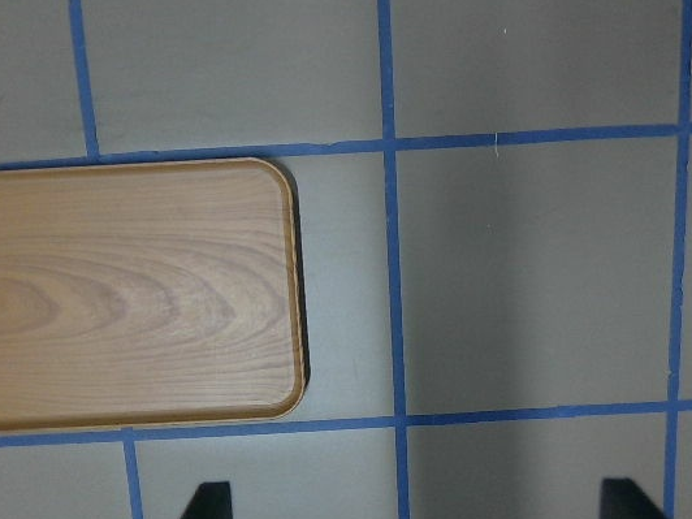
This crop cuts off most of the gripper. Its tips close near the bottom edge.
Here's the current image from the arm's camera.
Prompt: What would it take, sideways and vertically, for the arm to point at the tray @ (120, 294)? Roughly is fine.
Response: Shift it 22 cm to the left and 1 cm up.

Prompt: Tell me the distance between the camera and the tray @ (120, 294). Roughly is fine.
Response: Roughly 51 cm from the viewpoint.

